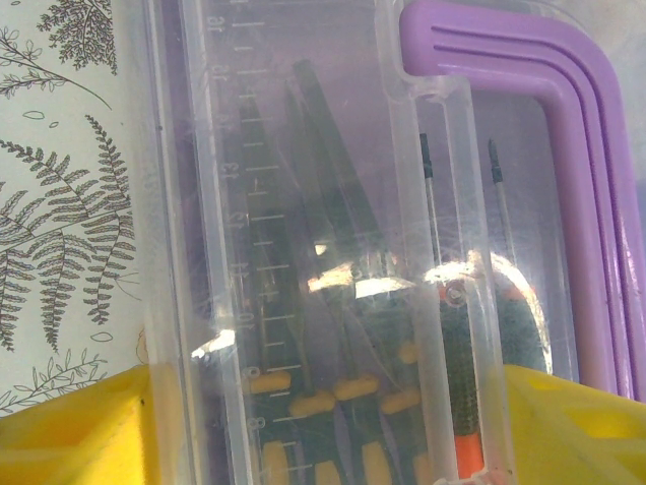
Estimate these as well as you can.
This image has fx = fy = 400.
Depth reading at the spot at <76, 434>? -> Somewhere near 65 millimetres.
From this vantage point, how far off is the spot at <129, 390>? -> 75 millimetres or so.
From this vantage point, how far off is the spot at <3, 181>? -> Roughly 182 millimetres.
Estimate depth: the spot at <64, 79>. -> 189 millimetres from the camera.
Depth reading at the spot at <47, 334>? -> It's 183 millimetres away.
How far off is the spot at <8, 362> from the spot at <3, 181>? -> Best guess: 83 millimetres.
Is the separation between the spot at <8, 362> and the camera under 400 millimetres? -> yep
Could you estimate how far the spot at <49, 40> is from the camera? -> 188 millimetres.
